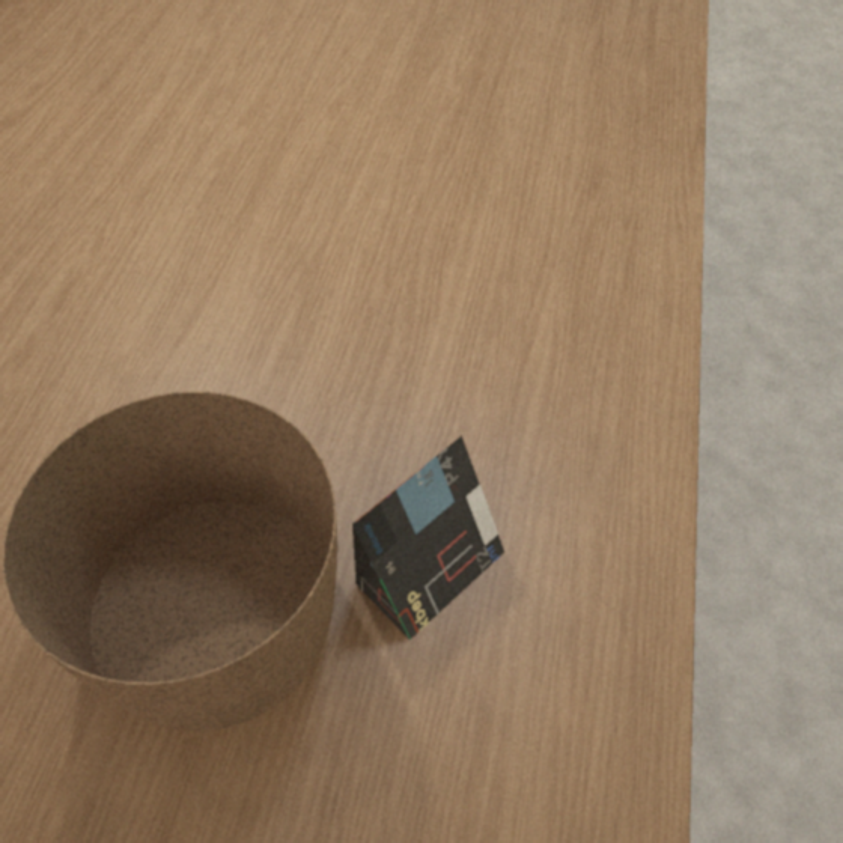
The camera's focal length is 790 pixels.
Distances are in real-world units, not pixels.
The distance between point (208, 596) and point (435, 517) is 17.0 centimetres.
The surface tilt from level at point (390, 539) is 59°.
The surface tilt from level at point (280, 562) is 0°.
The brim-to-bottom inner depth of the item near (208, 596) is 12.8 centimetres.
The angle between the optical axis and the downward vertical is 35°.
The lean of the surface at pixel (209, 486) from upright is 6°.
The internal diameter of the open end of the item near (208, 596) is 18.0 centimetres.
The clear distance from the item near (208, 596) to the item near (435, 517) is 1.0 centimetres.
